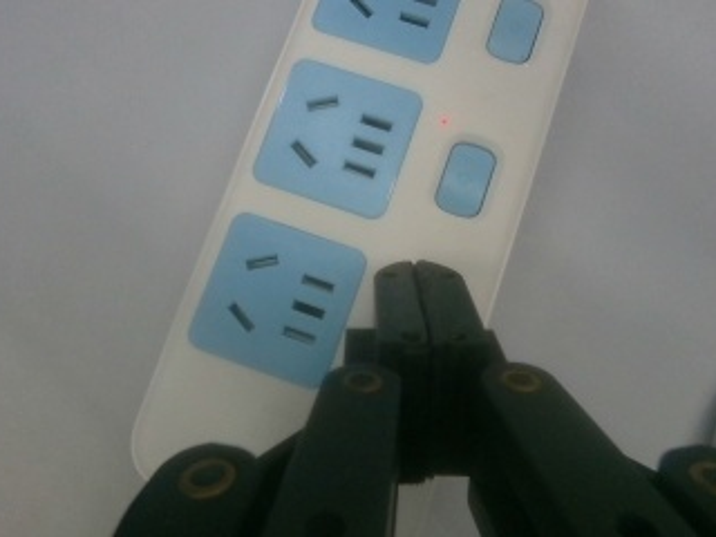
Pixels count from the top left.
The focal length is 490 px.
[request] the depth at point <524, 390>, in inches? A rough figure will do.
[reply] roughly 3 inches
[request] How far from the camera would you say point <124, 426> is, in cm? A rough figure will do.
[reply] roughly 14 centimetres
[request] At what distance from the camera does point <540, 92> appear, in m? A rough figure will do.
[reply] roughly 0.12 metres
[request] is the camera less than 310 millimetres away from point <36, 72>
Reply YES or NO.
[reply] YES
